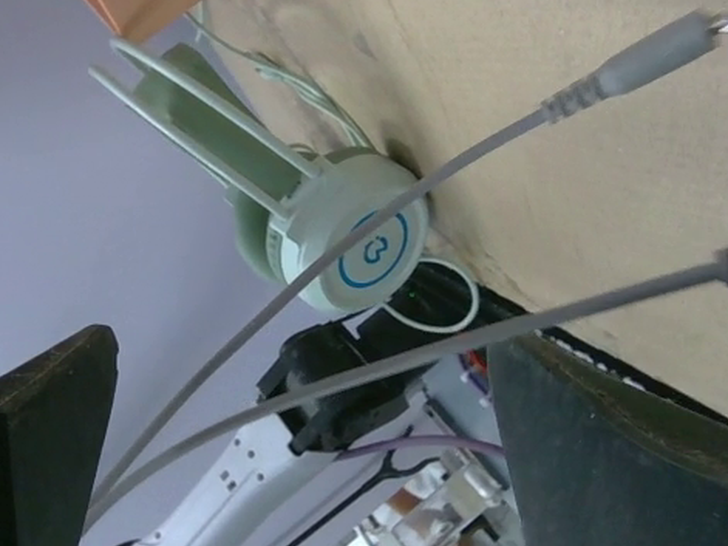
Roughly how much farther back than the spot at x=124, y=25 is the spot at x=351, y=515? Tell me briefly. The range offset of the spot at x=351, y=515 beyond the spot at x=124, y=25 is 850 mm.
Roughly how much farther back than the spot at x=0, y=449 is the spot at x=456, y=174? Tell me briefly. The range offset of the spot at x=456, y=174 beyond the spot at x=0, y=449 is 265 mm.
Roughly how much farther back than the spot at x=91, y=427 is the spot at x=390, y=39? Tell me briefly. The range offset of the spot at x=390, y=39 beyond the spot at x=91, y=427 is 183 mm.
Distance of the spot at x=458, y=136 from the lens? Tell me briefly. The depth of the spot at x=458, y=136 is 323 mm.
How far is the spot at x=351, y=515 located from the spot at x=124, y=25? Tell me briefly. The Euclidean distance from the spot at x=351, y=515 to the spot at x=124, y=25 measures 1028 mm.
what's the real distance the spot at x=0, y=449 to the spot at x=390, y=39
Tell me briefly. The distance of the spot at x=0, y=449 from the spot at x=390, y=39 is about 265 mm.
